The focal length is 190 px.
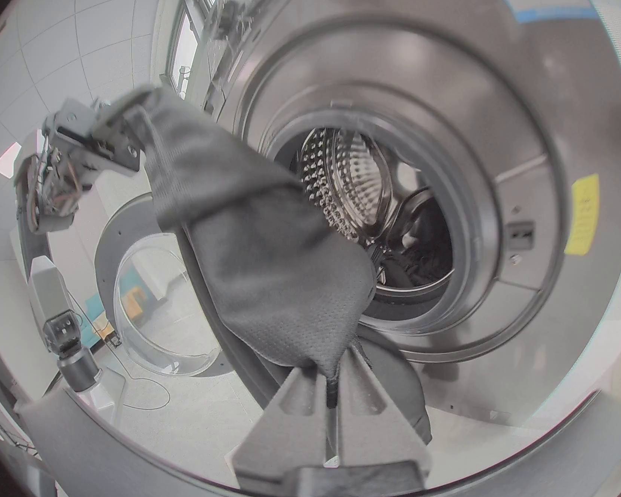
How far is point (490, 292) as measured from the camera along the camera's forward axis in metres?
0.134

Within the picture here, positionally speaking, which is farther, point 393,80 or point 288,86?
point 288,86

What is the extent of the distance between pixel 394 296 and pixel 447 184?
252mm

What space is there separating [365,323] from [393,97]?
0.317 metres

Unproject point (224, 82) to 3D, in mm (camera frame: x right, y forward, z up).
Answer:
(-127, 206, 230)

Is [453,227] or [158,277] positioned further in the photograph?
[158,277]

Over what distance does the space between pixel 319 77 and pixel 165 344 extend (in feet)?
1.917

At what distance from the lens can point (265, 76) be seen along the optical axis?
170 mm

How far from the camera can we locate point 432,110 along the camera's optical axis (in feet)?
0.326

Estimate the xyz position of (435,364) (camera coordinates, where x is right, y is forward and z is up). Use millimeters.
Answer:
(186, 234, -180)

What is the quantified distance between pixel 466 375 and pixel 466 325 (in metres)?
0.114

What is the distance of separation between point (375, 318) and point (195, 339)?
15.79 inches

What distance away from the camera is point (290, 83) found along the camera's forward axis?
160 millimetres

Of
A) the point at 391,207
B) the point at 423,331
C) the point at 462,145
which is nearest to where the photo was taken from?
the point at 462,145

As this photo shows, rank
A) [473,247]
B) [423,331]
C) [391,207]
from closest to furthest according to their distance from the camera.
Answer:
1. [473,247]
2. [423,331]
3. [391,207]

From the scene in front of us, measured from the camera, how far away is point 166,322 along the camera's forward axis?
0.374 m

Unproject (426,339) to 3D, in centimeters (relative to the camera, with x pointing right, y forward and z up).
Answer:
(16.0, 23.1, -13.0)

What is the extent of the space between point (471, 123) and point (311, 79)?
14.3cm

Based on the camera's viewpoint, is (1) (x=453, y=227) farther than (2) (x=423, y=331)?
No

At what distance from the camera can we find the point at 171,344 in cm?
38.7

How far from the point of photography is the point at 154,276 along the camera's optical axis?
13.47 inches

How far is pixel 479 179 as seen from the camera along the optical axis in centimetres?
10.3

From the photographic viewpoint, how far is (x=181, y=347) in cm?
39.2
